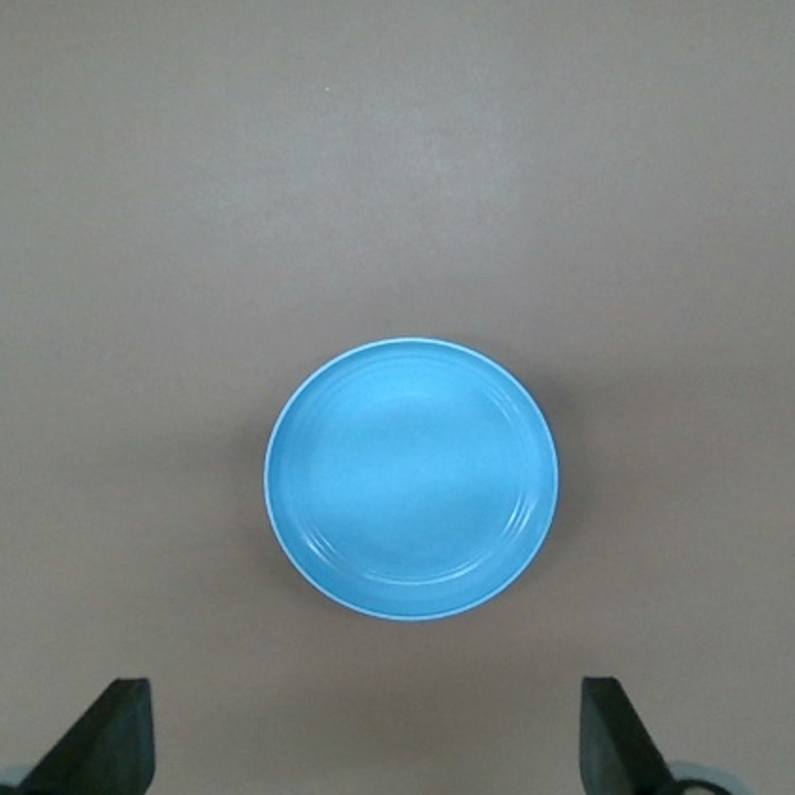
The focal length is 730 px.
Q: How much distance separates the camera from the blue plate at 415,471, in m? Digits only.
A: 0.51
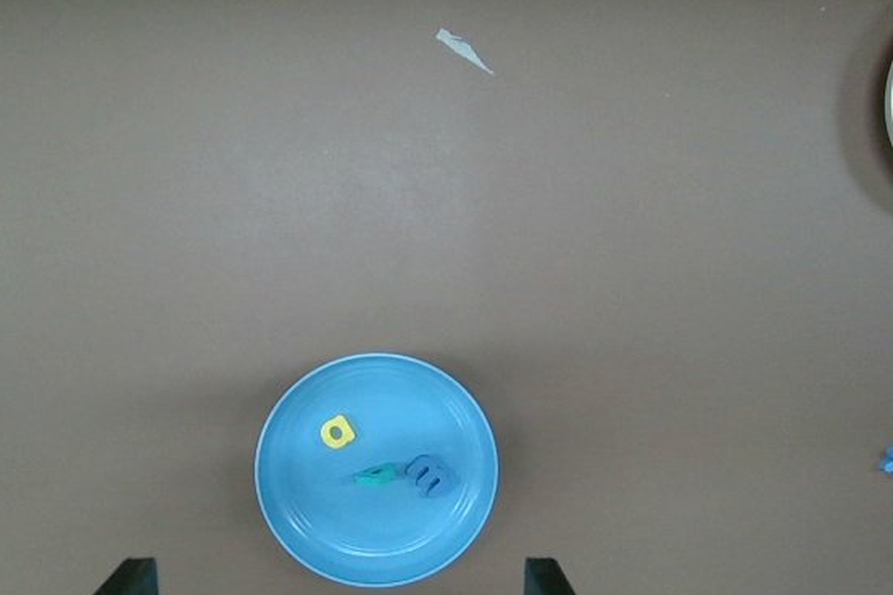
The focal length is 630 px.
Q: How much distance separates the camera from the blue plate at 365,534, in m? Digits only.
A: 0.53
